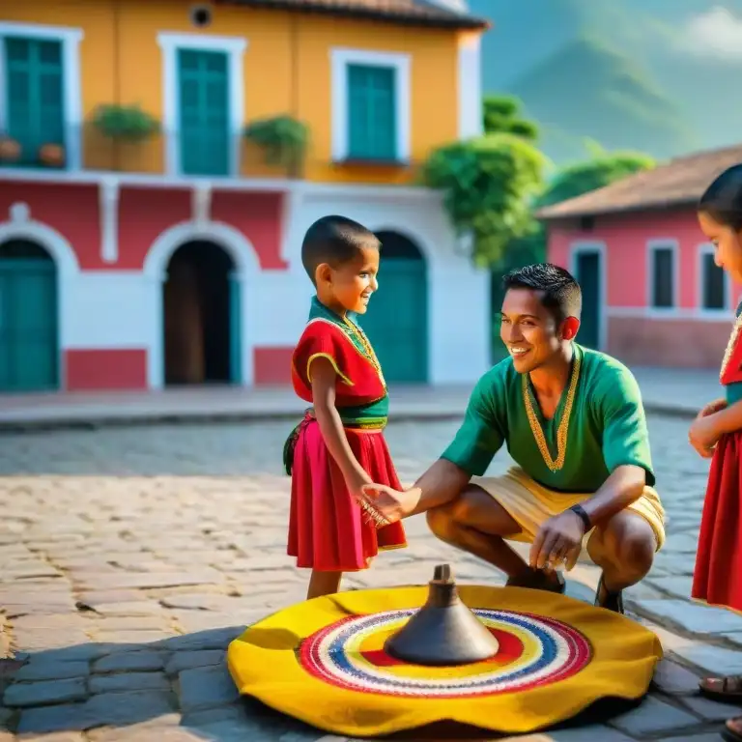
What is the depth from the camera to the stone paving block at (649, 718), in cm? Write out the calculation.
Edges: (611, 722), (699, 722)
Real size across the view ≈ 27.6 cm
Apparent size = 699 − 611 = 88 px
Focal length ≈ 1210 px
Distance from the camera = focal length × real size / apparent size = 1210 × 27.6 / 88 = 379.5 cm
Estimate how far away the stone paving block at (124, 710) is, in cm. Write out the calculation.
Edges: (87, 711), (172, 704)
Real size across the view ≈ 27.2 cm
Apparent size = √((172 − 87)² + (711 − 704)²) = 85 px
Distance from the camera = focal length × real size / apparent size = 1210 × 27.2 / 85 = 387.2 cm
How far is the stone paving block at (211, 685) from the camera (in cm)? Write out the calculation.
Edges: (177, 692), (233, 682)
Real size across the view ≈ 19.1 cm
Apparent size = √((233 − 177)² + (692 − 682)²) = 57 px
Distance from the camera = focal length × real size / apparent size = 1210 × 19.1 / 57 = 405.5 cm
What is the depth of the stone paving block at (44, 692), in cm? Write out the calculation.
Edges: (3, 697), (86, 690)
Real size across the view ≈ 27.6 cm
Apparent size = √((86 − 3)² + (697 − 690)²) = 83 px
Distance from the camera = focal length × real size / apparent size = 1210 × 27.6 / 83 = 402.4 cm
